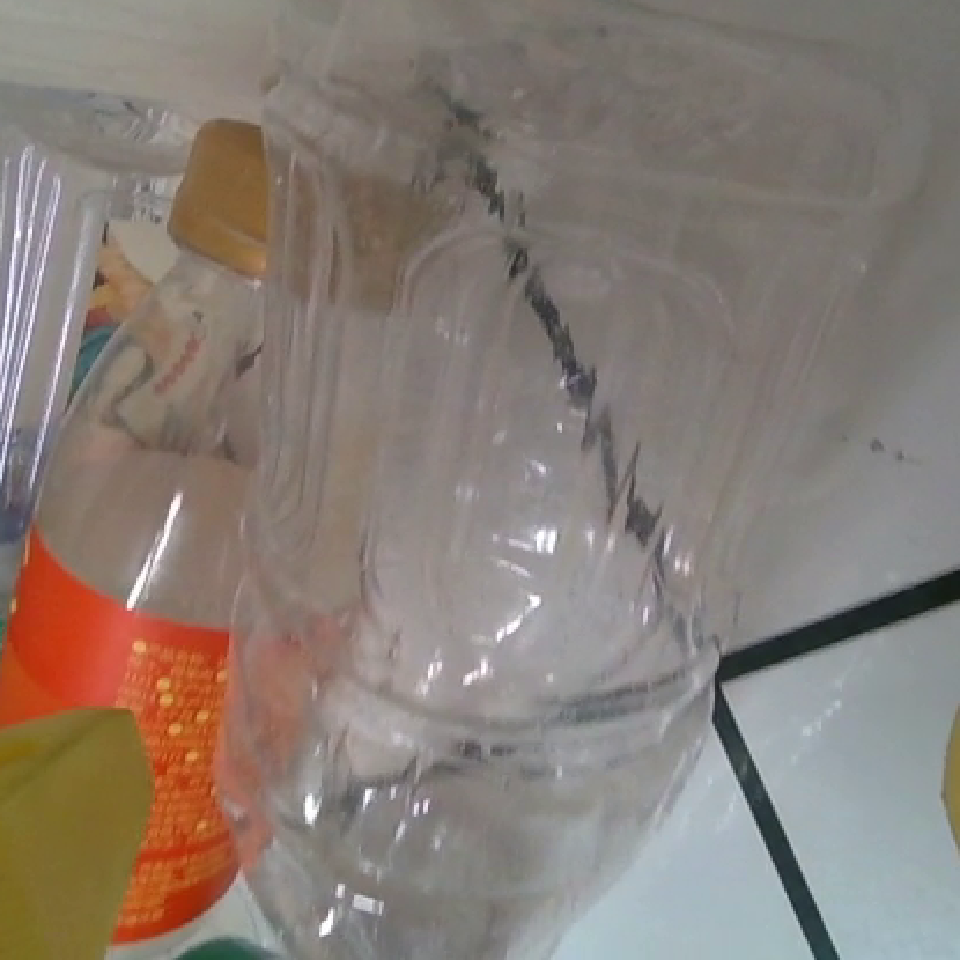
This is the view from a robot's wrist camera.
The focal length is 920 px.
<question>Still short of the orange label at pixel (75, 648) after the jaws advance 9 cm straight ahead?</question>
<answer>No.</answer>
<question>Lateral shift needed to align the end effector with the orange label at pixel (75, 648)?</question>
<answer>3.0 in left, roughly.</answer>
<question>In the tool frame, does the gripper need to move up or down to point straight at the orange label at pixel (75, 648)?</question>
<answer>It's down in the gripper's frame.</answer>
